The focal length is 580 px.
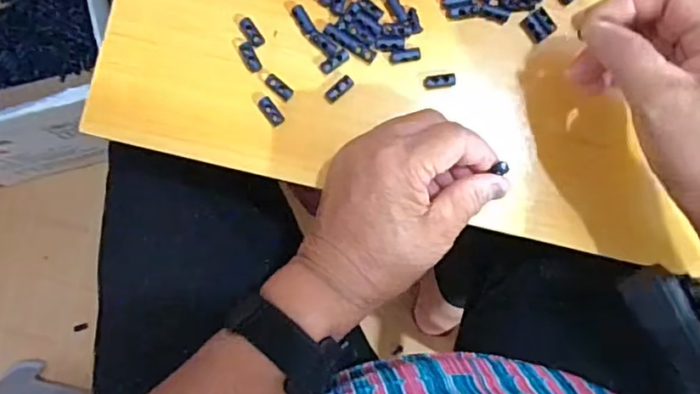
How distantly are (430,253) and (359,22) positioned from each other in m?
0.15

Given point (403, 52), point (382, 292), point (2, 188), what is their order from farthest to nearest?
point (2, 188) > point (403, 52) > point (382, 292)

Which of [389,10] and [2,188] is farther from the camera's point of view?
[2,188]

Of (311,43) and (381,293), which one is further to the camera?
(311,43)

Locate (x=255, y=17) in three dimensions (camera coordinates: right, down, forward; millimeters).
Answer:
(-60, -114, 370)

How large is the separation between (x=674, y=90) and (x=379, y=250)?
162 millimetres

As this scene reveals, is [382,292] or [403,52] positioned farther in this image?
[403,52]

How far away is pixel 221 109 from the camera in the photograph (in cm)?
36.6

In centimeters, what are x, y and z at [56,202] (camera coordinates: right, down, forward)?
(-41.7, 0.8, 82.8)

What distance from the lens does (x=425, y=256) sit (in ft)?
1.03

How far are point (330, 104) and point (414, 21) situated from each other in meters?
0.07

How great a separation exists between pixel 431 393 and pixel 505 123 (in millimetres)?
175

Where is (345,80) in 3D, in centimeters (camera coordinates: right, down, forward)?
(-0.3, -7.3, 36.5)

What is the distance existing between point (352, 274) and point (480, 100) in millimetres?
148

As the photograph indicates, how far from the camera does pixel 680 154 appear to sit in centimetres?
28.6

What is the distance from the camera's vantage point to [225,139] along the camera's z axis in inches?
14.38

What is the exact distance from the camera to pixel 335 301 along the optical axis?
305mm

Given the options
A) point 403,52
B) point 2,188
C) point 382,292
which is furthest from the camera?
point 2,188

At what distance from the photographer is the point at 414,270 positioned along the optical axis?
1.028ft

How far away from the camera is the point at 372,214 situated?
30.5cm

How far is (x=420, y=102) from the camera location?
371 millimetres

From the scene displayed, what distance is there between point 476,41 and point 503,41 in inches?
0.69

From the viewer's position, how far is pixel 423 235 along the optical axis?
1.026 feet
